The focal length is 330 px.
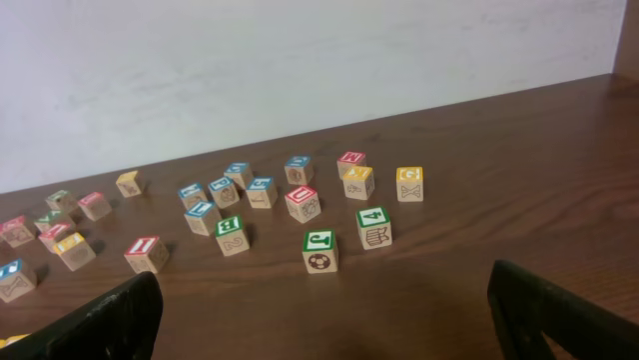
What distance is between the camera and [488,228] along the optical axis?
1.077ft

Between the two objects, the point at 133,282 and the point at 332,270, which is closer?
the point at 133,282

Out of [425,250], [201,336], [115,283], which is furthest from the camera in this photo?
[115,283]

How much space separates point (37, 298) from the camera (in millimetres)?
369

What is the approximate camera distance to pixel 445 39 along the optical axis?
1.827 ft

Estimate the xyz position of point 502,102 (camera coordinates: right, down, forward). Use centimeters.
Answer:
(33.3, -13.5, 57.4)

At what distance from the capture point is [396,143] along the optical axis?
518mm

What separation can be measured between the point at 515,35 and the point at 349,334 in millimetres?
577

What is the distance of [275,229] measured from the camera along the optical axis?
0.392m

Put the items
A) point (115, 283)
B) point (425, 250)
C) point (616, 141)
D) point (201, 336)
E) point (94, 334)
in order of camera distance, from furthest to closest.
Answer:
point (616, 141) → point (115, 283) → point (425, 250) → point (201, 336) → point (94, 334)

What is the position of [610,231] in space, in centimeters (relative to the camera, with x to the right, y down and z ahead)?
(27.2, 4.9, 29.6)

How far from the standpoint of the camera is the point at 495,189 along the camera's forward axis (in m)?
0.378

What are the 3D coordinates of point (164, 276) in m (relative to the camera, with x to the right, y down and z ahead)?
(-0.169, 0.109, 0.359)

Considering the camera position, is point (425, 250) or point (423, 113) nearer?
point (425, 250)

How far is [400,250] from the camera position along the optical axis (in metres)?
0.326

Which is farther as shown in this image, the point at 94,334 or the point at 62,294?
the point at 62,294

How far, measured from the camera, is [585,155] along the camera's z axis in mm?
399

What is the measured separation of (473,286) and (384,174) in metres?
0.204

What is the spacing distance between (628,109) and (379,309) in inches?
19.61

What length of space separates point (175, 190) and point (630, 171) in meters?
0.605

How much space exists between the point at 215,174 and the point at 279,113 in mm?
164

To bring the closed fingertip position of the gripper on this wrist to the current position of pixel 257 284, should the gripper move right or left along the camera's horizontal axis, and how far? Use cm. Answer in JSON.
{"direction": "left", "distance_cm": 5.9}

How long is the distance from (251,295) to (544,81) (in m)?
0.643

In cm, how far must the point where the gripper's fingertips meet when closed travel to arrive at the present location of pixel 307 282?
23.0

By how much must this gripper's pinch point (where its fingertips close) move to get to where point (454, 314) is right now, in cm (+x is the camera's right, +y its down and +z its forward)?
(11.1, 7.4, 16.3)

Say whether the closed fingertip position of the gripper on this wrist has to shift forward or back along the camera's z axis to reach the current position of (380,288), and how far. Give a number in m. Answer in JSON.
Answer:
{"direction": "forward", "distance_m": 0.197}

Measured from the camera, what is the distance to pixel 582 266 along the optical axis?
0.891 ft
